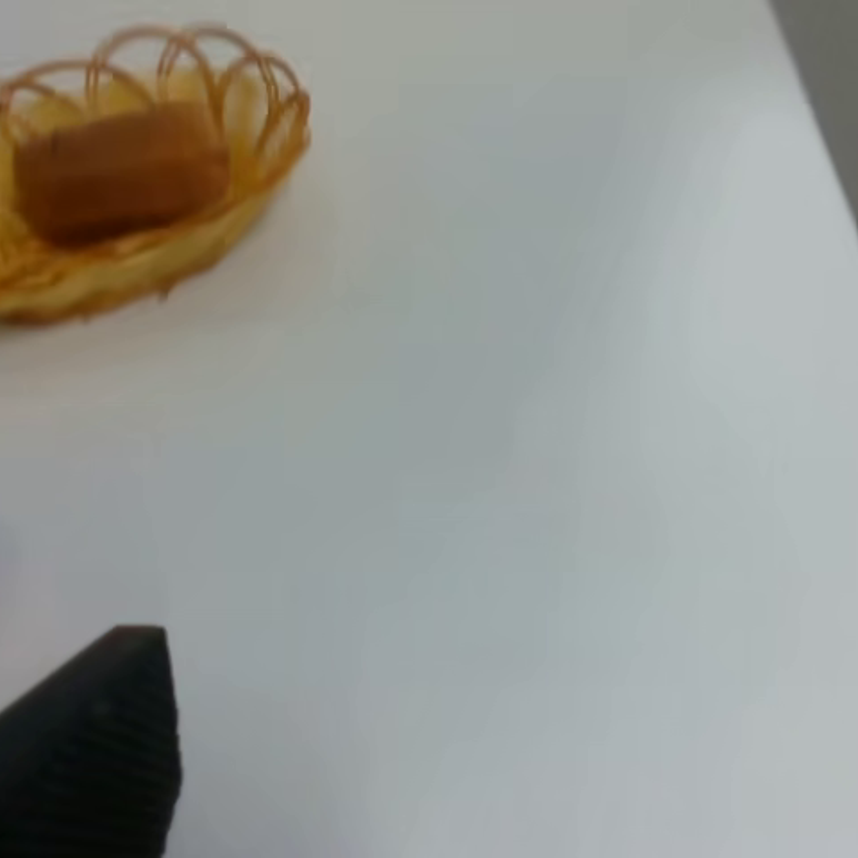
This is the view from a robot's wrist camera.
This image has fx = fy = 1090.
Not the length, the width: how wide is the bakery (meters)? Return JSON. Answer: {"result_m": 0.041}
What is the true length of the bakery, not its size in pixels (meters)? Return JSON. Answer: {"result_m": 0.078}
